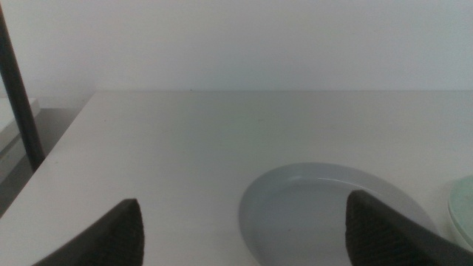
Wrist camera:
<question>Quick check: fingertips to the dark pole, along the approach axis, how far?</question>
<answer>about 26.4 cm</answer>
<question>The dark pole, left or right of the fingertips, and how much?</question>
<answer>24.6 cm left</answer>
